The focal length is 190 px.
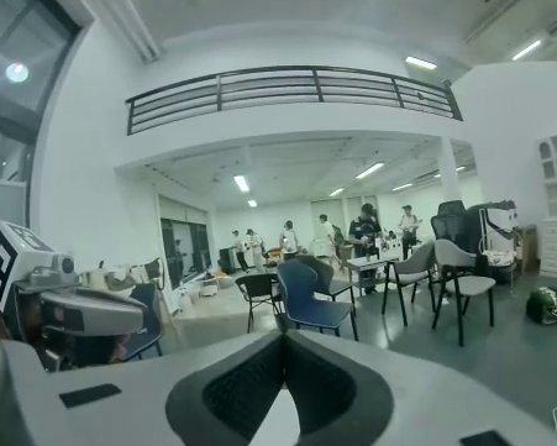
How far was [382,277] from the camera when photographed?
288.9 centimetres

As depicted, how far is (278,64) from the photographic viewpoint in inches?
115.28

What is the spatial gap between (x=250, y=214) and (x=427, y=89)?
5913mm

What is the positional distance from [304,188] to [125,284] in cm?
512.1

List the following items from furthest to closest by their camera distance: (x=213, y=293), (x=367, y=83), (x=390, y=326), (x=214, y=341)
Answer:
(x=213, y=293) → (x=367, y=83) → (x=214, y=341) → (x=390, y=326)

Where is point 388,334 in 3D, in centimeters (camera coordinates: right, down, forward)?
(110.9, 110.9, 151.5)

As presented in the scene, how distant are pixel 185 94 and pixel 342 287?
3864 mm

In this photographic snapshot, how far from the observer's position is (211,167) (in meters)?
3.973

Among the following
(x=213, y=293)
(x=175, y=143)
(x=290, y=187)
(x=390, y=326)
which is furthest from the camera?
(x=290, y=187)

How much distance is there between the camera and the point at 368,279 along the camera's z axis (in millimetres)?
2815

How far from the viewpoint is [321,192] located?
5801 millimetres

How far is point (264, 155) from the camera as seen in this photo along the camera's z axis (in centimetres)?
378.7

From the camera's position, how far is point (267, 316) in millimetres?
2482

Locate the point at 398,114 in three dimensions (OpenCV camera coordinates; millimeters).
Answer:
(2098, -1964, 2721)

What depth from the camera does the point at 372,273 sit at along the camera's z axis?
290.8 cm

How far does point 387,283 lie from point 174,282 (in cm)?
457.3

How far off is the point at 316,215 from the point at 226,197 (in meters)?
2.982

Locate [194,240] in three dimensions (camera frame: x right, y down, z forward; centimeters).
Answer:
(-273.6, 54.0, 574.9)

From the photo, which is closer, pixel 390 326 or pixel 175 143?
pixel 390 326

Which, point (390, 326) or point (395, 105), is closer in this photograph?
point (390, 326)

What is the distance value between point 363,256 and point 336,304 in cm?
185.8

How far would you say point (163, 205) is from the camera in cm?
427.2

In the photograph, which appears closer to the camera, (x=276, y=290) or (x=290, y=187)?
(x=276, y=290)
